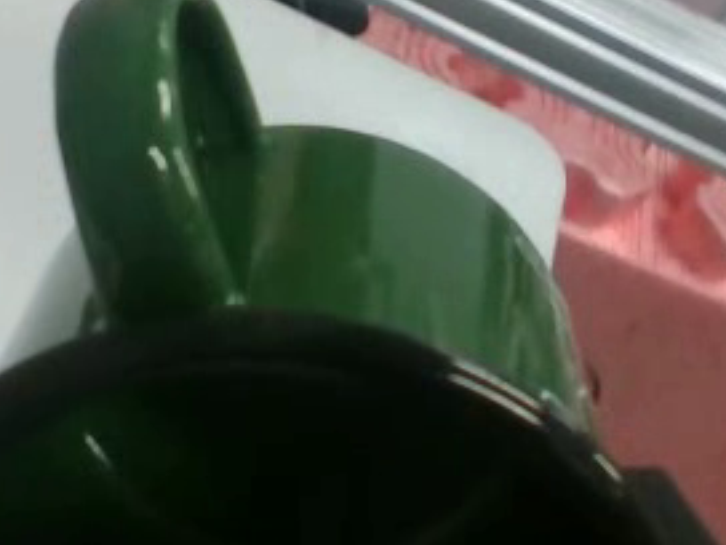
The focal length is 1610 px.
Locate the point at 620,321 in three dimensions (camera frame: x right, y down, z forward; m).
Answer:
(0.181, 0.035, 1.140)

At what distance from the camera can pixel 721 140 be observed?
95.2 centimetres

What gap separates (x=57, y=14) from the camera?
67.4cm

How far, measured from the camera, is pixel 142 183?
14.2 centimetres

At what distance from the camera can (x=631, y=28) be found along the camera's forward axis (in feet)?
3.007

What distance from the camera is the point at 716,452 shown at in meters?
1.225

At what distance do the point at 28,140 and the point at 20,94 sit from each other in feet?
0.078

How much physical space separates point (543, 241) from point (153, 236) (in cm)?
57.2

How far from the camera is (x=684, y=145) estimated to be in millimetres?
953

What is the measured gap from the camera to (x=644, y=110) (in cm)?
94.3

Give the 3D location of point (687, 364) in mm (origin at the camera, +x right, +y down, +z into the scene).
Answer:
(232, 66, 1160)

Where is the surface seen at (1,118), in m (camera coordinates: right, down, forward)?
(-0.141, -0.060, 0.627)

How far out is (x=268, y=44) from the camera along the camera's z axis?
716 mm

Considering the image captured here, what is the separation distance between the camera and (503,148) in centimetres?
73.6
